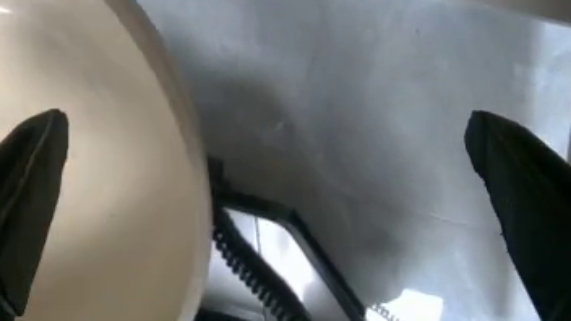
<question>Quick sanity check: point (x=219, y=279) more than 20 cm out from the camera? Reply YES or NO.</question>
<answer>YES</answer>
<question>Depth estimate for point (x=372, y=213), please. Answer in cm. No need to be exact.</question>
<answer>67 cm</answer>
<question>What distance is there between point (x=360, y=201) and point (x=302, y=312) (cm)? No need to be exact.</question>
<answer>24 cm</answer>
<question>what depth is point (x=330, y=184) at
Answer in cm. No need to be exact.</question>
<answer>67 cm</answer>
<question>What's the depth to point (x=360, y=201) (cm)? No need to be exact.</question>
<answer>67 cm</answer>
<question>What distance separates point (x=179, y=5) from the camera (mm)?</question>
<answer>643 mm</answer>
